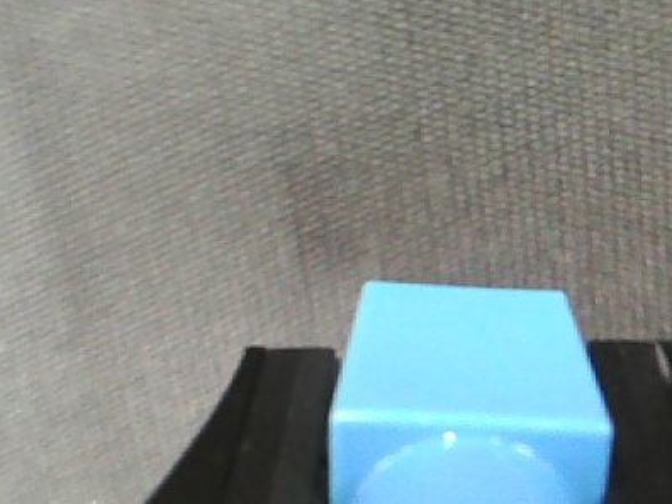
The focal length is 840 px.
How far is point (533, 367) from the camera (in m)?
0.09
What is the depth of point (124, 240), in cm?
16.3
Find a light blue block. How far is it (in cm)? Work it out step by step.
Pixel: (470, 430)
Opposite edges: (330, 448), (610, 448)
Span in pixels = 610 - 330 = 280 px
Physical span ≈ 2.8 cm
Depth = focal length · physical span / span in pixels = 840 · 2.8 / 280 = 8.4 cm
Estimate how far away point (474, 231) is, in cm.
16.1
